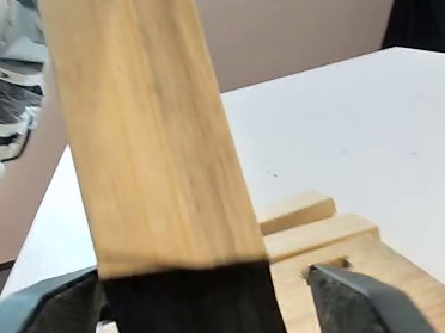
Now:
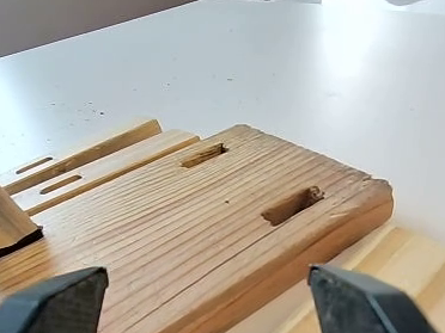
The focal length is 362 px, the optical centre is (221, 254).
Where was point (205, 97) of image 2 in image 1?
[380, 171]
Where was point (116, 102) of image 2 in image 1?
[291, 163]
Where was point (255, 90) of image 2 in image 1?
[437, 171]
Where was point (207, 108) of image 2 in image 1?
[382, 185]
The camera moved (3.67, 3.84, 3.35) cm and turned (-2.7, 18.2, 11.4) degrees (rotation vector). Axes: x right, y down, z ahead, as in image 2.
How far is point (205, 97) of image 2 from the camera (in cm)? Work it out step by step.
Match in image 1: (380, 171)
Lens distortion: small
With the camera's turn undone = (380, 171) rotated by (2.7, -18.2, -11.4) degrees = (238, 143)
Parallax in y = 143 - 97 = 46 px
Pixels from centre = 143 - 254 = -111 px
Depth = (focal length × move down - pixels from centre × move ahead) / parallax = (362 × 3.84 - (-111) × 3.35) / 46 = (1390.08 - (-371.85)) / 46 = 1761.93 / 46 = 38.3 cm
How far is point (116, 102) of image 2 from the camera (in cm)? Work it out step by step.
Match in image 1: (291, 163)
Lens distortion: small
With the camera's turn undone = (291, 163) rotated by (2.7, -18.2, -11.4) degrees = (154, 144)
Parallax in y = 144 - 102 = 42 px
Pixels from centre = 144 - 254 = -110 px
Depth = (focal length × move down - pixels from centre × move ahead) / parallax = (362 × 3.84 - (-110) × 3.35) / 42 = (1390.08 - (-368.5)) / 42 = 1758.58 / 42 = 41.9 cm
